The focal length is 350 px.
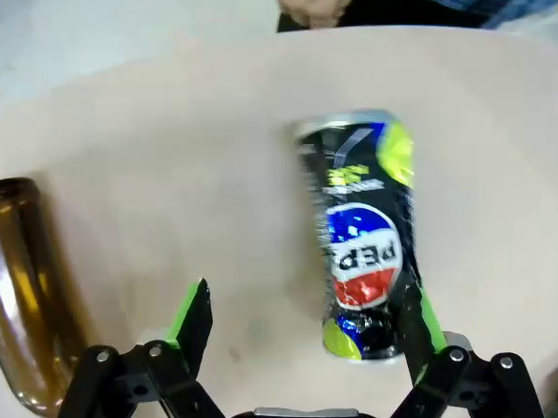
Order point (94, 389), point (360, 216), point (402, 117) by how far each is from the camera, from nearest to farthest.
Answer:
point (94, 389) < point (360, 216) < point (402, 117)

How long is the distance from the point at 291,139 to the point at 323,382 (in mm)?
146

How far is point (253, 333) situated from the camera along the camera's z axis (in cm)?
18.7

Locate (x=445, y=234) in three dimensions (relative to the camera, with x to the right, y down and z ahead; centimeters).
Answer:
(10.4, 1.6, 20.0)

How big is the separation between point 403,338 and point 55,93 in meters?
0.217

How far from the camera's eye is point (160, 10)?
37.61 inches

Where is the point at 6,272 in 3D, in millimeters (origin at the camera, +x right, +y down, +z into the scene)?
(-129, 30, 126)

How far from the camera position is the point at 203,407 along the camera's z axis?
0.252 ft

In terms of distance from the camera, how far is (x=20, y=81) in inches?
35.33

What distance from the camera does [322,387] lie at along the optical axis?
195mm

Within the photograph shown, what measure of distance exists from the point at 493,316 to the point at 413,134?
0.146 m

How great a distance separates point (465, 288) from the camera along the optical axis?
20.5cm

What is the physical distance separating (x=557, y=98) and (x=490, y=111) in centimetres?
9.0

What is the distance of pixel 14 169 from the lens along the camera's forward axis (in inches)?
6.35

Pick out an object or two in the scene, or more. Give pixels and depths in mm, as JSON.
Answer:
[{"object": "brown bottle", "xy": [11, 292], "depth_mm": 127}, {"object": "dark can", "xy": [360, 234], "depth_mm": 145}]

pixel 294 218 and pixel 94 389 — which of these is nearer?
pixel 94 389

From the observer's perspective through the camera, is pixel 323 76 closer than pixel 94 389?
No

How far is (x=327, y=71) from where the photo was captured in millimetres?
183
